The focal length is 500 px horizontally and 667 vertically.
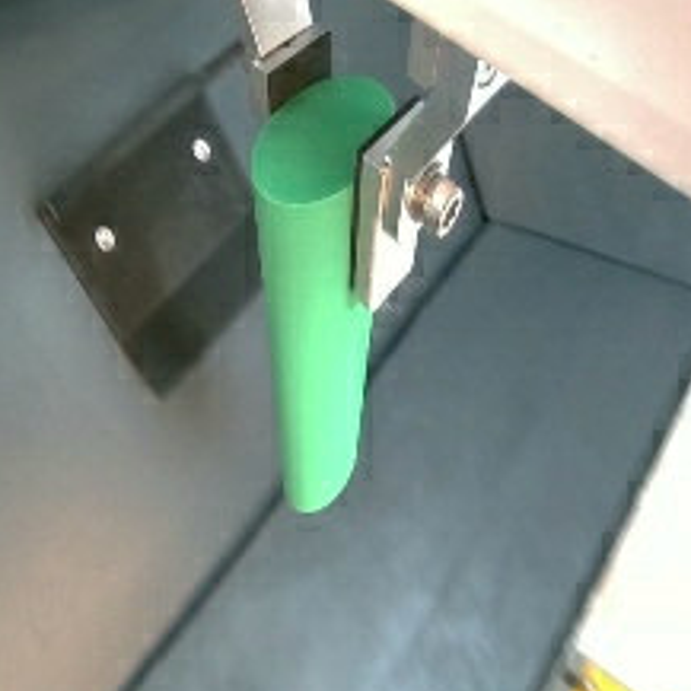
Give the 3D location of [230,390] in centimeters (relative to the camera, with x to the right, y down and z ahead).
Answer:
(-8.4, 2.4, 36.0)

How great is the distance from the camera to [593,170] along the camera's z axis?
1.524ft

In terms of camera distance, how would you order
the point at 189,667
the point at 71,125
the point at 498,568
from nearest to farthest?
the point at 71,125 < the point at 189,667 < the point at 498,568

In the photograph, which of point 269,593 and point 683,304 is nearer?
point 269,593

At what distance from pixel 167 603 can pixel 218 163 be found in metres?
0.23

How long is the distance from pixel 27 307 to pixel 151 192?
89 millimetres

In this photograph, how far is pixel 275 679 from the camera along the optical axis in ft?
1.13

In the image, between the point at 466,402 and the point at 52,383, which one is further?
the point at 466,402

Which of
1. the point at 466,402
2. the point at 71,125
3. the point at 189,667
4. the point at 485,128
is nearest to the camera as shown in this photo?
the point at 71,125

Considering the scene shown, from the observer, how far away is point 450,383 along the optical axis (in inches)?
17.12

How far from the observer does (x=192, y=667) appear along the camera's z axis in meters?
0.34

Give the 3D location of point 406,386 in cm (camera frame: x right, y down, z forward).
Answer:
(5.1, 2.6, 42.9)

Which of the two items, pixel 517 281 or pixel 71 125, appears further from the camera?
pixel 517 281

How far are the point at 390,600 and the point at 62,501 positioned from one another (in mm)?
231

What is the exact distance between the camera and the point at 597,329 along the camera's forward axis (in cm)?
46.9

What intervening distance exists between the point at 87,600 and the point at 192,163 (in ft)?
0.74

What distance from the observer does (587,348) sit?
46.2cm

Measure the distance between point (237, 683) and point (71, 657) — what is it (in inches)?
4.29

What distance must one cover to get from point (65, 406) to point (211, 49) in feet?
0.65

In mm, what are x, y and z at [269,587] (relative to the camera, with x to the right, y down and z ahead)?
(-56, 133, 364)

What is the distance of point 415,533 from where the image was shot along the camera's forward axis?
389 mm

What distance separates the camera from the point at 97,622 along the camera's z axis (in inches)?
12.54

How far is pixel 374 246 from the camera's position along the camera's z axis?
123 millimetres
